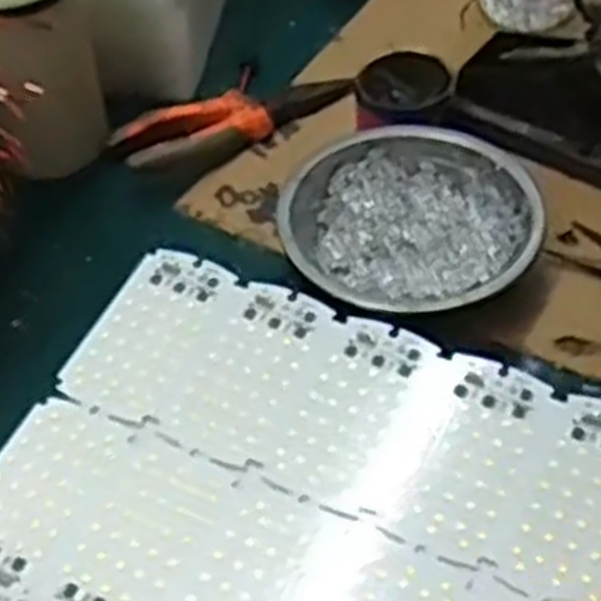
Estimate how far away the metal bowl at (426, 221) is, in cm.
51.7
